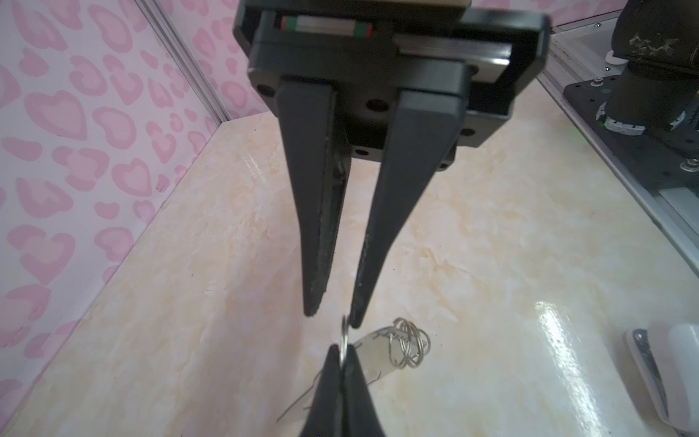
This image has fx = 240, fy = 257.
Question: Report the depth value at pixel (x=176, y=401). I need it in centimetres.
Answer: about 25.3 cm

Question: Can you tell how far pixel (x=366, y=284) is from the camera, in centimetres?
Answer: about 8.8 cm

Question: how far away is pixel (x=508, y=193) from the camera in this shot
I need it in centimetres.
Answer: about 29.3 cm

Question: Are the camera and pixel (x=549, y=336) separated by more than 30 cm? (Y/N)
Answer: N

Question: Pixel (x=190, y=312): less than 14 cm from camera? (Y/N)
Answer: N

